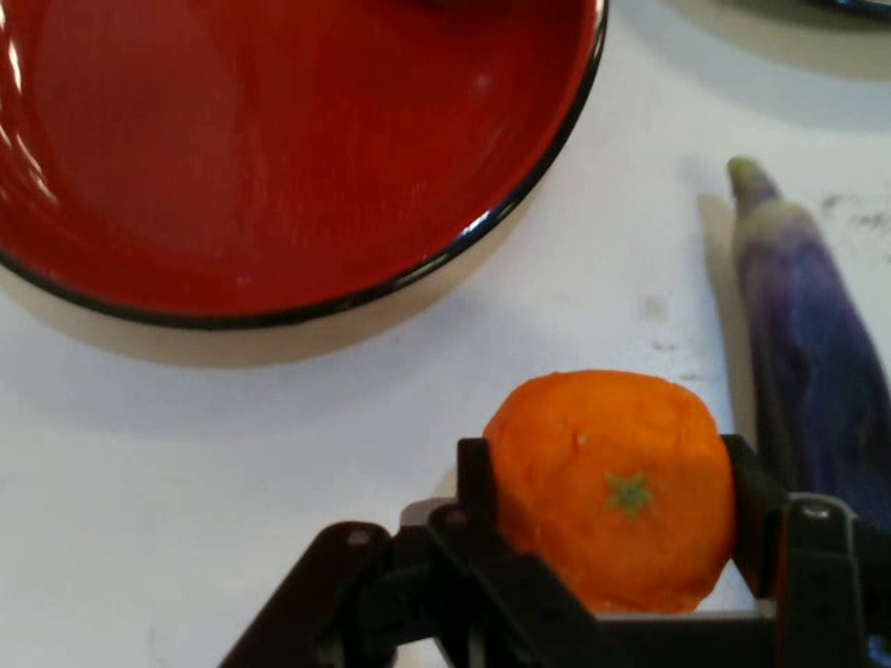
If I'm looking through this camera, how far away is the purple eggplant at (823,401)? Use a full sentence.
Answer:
The depth at the purple eggplant at (823,401) is 246 millimetres.
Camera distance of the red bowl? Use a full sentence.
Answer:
The z-distance from the camera to the red bowl is 308 millimetres.
